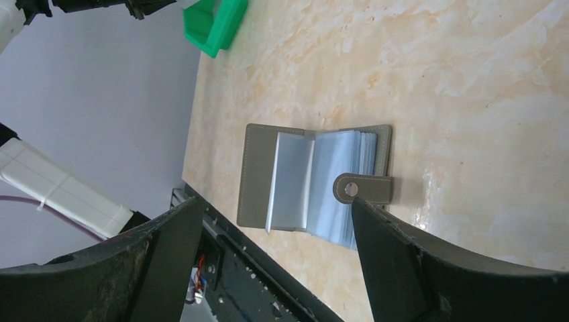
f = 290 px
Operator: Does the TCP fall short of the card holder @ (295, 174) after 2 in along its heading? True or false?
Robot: True.
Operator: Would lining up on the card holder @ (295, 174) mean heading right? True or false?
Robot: True.
